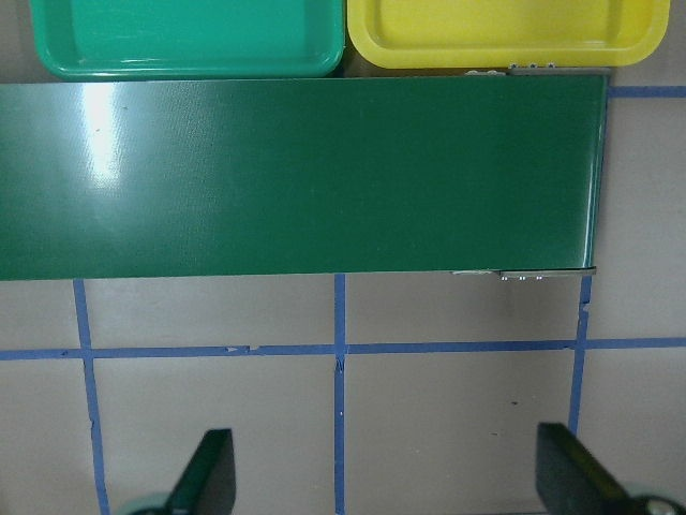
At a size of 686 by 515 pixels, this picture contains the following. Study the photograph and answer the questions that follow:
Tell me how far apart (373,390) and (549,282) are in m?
0.20

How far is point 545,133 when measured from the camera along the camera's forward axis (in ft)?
1.26

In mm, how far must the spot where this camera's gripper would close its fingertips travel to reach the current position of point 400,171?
261

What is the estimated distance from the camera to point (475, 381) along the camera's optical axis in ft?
1.65

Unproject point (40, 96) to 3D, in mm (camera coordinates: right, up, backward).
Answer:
(-229, 121, -372)

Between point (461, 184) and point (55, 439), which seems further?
point (55, 439)

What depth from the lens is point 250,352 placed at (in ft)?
1.61

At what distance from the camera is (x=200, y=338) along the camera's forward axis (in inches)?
19.11

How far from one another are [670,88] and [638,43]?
0.07m

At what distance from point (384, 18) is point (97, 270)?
1.041 ft

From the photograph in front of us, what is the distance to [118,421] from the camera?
502 mm

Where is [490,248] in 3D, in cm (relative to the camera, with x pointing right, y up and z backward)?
(11.6, 0.7, -39.8)

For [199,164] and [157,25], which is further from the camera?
[157,25]

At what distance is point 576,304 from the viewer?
487mm

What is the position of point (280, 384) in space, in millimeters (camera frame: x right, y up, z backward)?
(-65, -127, -497)

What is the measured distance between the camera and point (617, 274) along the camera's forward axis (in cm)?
48.2

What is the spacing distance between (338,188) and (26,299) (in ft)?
1.06

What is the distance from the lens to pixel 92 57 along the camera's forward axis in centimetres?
42.7

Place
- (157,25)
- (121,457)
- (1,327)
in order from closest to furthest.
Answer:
(157,25) < (1,327) < (121,457)

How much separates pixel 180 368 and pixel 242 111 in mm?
262

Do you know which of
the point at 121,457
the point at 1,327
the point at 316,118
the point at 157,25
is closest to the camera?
the point at 316,118

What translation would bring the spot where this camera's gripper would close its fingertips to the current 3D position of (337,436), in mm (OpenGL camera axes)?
(-20, -125, -350)

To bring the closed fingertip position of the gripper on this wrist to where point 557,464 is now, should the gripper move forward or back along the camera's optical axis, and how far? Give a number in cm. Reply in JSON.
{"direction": "back", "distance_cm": 3.0}

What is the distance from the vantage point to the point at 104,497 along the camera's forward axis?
520 mm

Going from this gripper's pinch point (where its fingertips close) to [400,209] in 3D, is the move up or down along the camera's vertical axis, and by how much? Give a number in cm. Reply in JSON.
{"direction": "up", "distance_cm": 9.5}

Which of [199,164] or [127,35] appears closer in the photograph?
[199,164]

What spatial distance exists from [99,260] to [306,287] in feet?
0.59
